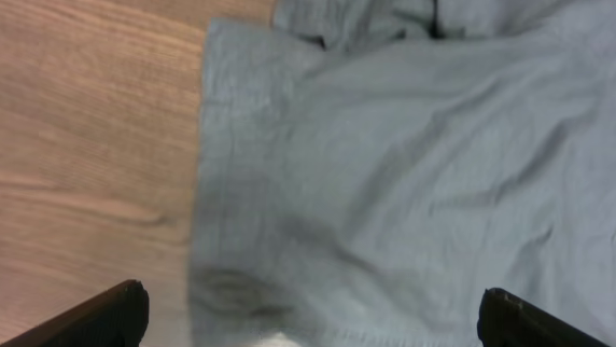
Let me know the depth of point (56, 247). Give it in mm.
Approximately 306 millimetres.
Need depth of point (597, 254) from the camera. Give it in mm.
Close to 315 millimetres.
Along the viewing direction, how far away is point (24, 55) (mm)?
About 298 millimetres from the camera.
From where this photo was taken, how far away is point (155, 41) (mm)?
The camera is 298 millimetres from point (155, 41).
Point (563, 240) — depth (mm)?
Estimated at 314 millimetres.
